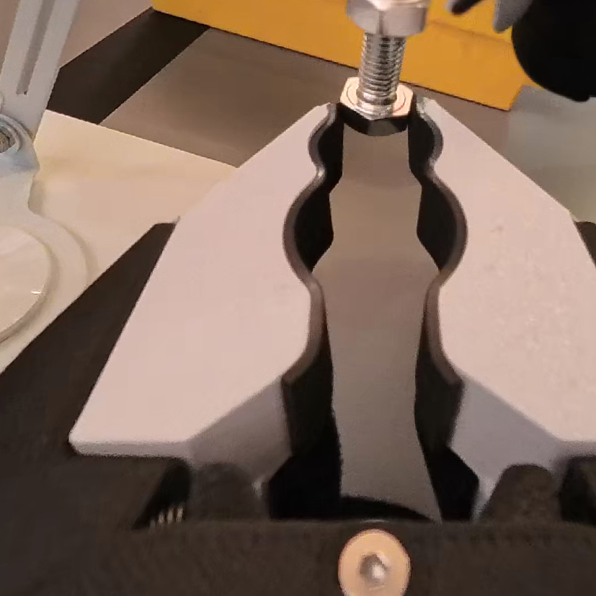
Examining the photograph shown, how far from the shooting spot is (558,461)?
0.06m

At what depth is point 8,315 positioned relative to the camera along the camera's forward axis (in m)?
0.23

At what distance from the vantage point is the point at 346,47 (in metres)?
0.37

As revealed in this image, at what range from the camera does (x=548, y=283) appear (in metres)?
0.08

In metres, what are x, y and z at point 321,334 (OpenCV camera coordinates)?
(0.004, 0.004, 0.080)

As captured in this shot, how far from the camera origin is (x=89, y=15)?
1.253 feet

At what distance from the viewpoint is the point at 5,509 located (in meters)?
0.07

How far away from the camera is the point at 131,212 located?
0.890ft

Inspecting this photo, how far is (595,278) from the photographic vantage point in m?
0.08

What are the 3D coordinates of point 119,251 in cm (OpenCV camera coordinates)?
(-7.2, -2.4, 25.8)

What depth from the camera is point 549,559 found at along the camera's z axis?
0.05 metres
